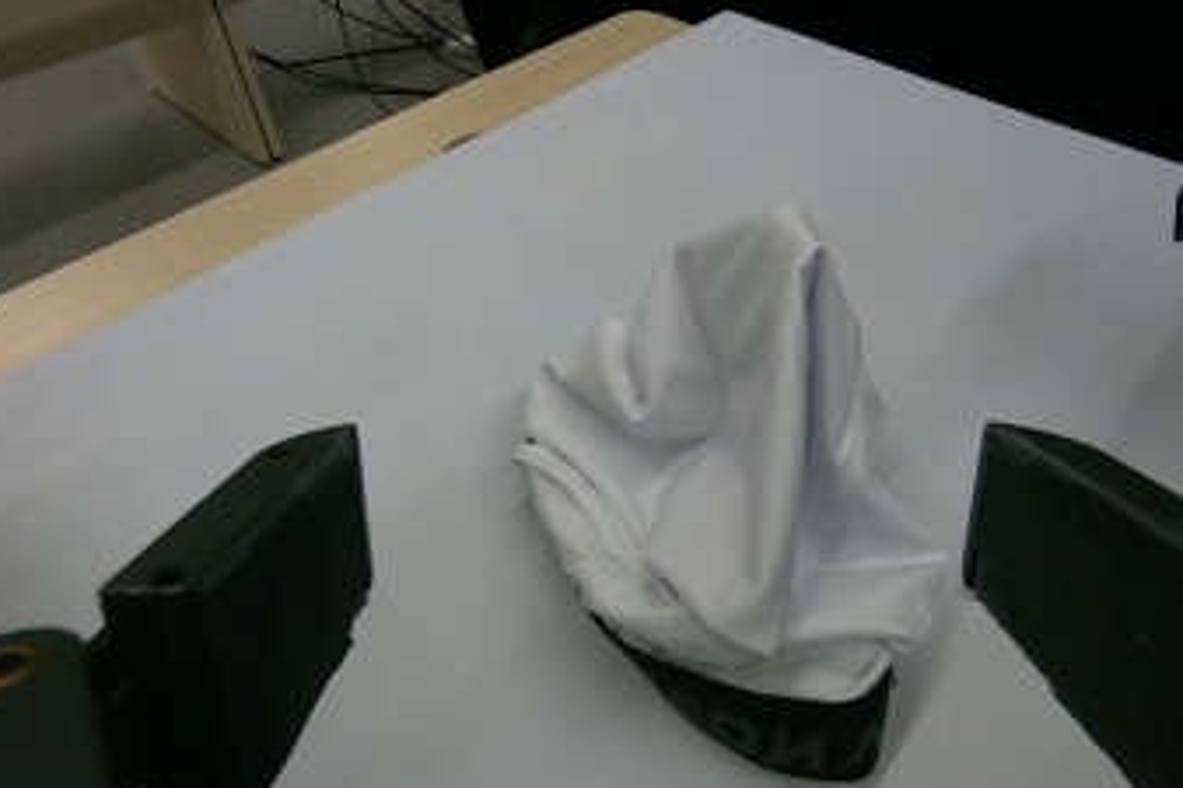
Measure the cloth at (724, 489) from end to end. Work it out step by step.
Real size ≈ 16.6 cm
Endpoints: (647, 291), (839, 780)
Size in the image = √((839 − 647)² + (780 − 291)²) = 525 px
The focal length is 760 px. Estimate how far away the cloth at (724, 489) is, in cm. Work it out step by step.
Depth = focal length × real size / size in the image = 760 × 16.6 / 525 = 24.0 cm
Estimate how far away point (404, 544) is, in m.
0.296
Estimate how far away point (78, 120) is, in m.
1.934
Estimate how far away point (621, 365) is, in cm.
26.4
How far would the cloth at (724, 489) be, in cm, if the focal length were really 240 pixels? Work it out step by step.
Depth = focal length × real size / size in the image = 240 × 16.6 / 525 = 7.6 cm
